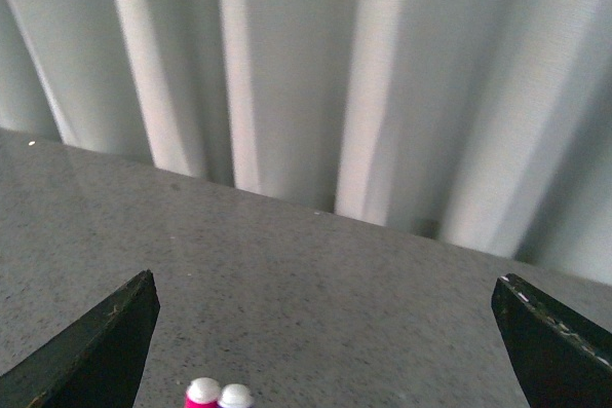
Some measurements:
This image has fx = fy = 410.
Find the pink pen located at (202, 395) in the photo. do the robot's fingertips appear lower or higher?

Higher

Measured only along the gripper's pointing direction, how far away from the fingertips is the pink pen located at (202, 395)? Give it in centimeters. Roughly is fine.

4 centimeters

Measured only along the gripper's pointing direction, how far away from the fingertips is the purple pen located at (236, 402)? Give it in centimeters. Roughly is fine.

4 centimeters

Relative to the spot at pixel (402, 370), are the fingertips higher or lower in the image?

Higher

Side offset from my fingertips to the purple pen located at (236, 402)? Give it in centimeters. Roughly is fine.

Left: 3 centimeters

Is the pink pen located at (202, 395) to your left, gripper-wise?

Yes

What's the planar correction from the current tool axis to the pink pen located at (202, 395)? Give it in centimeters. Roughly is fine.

Left: 5 centimeters, down: 11 centimeters

